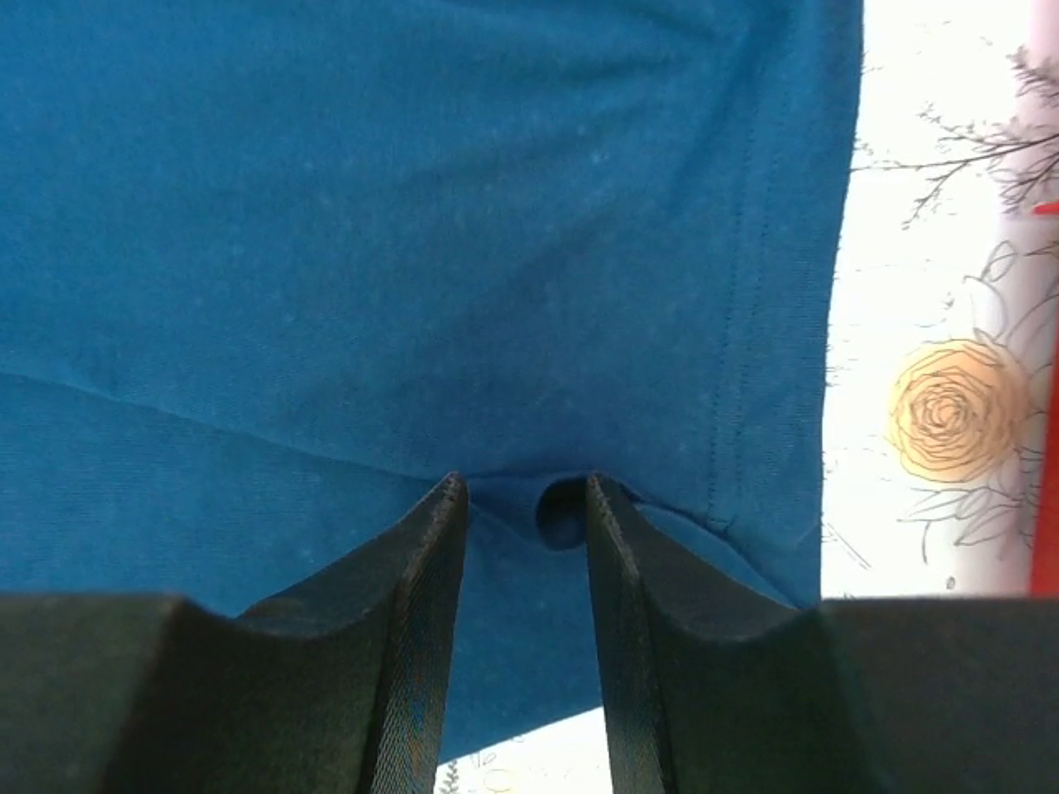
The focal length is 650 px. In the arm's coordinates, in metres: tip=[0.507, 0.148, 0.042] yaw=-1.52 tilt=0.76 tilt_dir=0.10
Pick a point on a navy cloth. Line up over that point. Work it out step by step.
Navy cloth: at (340, 252)
Going straight down, the gripper lands at: (530, 465)
Error right in the image ≈ -0.048 m
Error up in the image ≈ 0.056 m
Image right, in the arm's axes = (cos(yaw), sin(yaw)) = (cos(-1.52), sin(-1.52)) = (0.051, -0.999)
Image up, in the arm's axes = (-sin(yaw), cos(yaw)) = (0.999, 0.051)
Move = error right · image right + error up · image up = -0.048 · (0.051, -0.999) + 0.056 · (0.999, 0.051) = (0.053, 0.051) m
New position = tip + move = (0.507, 0.148) + (0.053, 0.051) = (0.560, 0.199) m
Length of the move = √(0.053² + 0.051²) = 0.074 m
Already lined up (within 0.02 m)? 0.074 ≥ 0.02, so no
